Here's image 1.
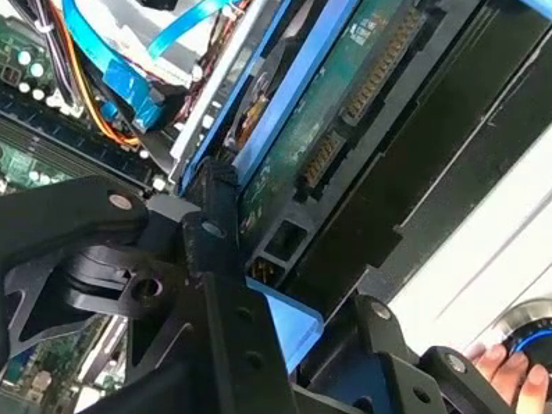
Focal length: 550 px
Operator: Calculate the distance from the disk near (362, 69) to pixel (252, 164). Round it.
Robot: Looks like 4 cm.
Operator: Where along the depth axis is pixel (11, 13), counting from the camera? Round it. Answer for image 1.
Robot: Roughly 33 cm.
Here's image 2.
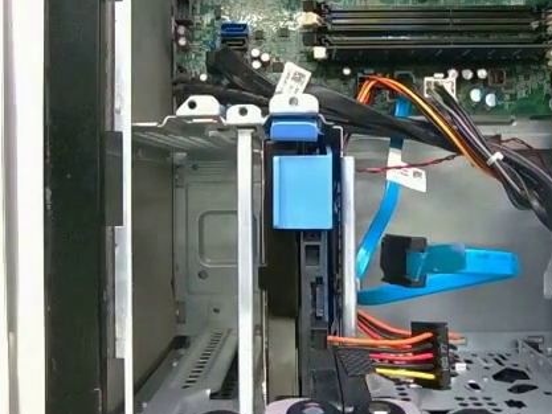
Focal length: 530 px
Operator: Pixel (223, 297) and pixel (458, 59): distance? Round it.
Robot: Approximately 21 cm.
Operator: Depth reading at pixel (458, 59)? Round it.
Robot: Somewhere near 31 cm.
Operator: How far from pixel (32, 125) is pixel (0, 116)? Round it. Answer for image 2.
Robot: roughly 2 cm
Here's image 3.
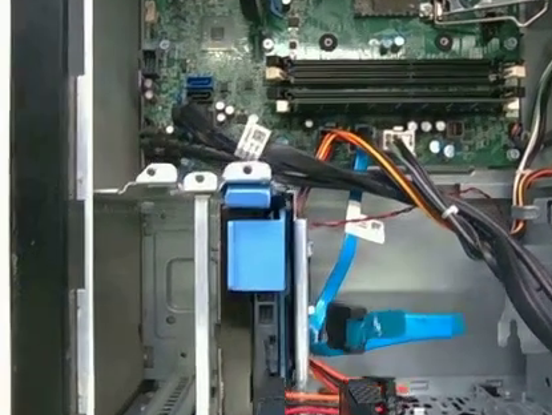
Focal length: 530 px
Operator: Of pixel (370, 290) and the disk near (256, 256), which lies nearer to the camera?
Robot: The nearer one is the disk near (256, 256).
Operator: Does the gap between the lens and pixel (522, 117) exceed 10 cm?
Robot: yes
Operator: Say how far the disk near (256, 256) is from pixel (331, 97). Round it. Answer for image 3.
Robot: Straight line: 16 cm.
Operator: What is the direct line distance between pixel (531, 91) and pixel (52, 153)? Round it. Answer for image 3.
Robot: My estimate is 30 cm.
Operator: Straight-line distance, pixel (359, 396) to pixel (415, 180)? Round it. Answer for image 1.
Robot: 4 cm or so.
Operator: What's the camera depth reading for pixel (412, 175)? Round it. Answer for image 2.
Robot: Roughly 28 cm.
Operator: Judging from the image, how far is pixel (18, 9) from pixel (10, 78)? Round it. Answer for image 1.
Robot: I get 7 cm.
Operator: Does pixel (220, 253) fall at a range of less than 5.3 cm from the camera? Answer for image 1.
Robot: no
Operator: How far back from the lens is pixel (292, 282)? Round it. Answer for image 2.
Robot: Somewhere near 19 cm.
